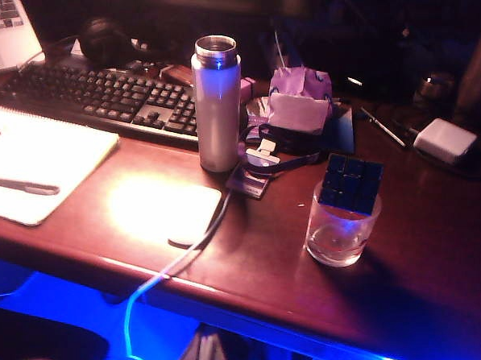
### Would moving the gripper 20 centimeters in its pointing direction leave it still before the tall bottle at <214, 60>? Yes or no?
yes

